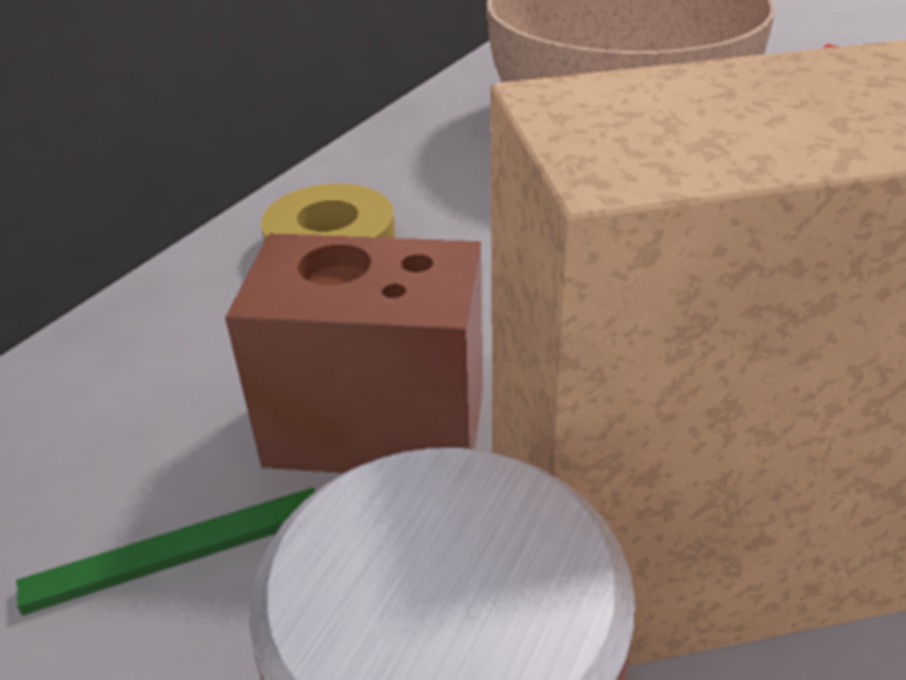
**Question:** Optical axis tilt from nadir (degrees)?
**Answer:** 51

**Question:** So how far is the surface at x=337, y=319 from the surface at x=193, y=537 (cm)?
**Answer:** 9

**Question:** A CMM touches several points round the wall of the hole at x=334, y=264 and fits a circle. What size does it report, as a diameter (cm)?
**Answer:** 3

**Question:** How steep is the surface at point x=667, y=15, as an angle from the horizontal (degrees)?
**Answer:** 75

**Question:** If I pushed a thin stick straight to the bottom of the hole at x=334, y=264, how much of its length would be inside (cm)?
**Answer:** 1

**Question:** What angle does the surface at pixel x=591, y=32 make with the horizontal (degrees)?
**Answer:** 63

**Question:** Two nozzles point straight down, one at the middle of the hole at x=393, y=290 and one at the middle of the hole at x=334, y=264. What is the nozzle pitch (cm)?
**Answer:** 3

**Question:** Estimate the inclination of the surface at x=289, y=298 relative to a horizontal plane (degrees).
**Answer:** 0

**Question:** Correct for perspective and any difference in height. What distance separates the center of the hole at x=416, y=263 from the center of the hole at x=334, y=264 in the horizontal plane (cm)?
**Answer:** 3

